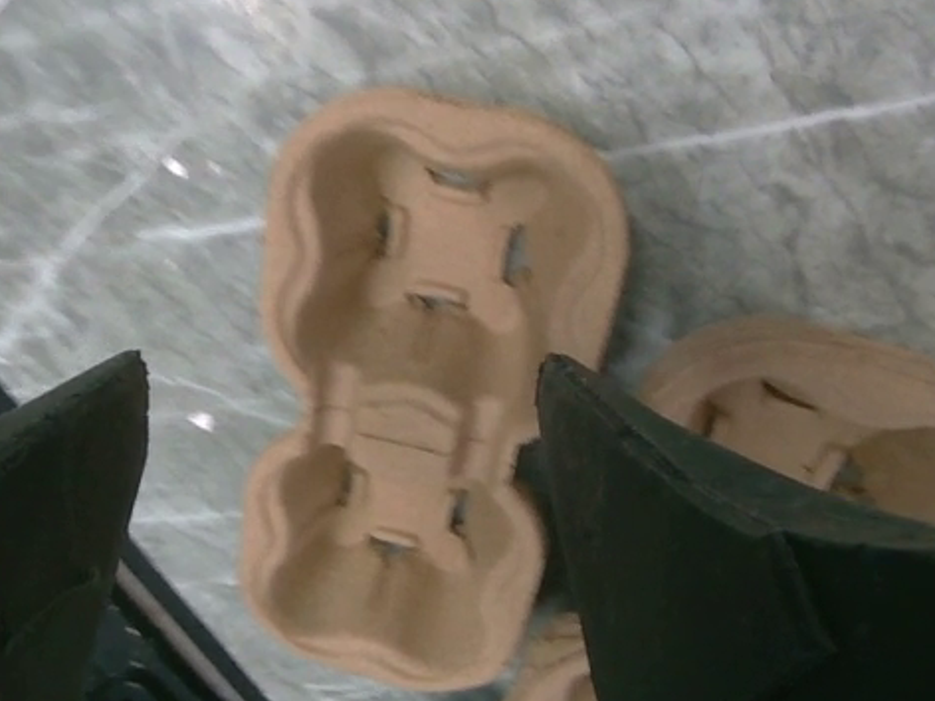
[request] Give the straight-line distance between the brown pulp cup carrier seen at (448, 238) and the tool tip. In cm, please.
[reply] About 12.7 cm.
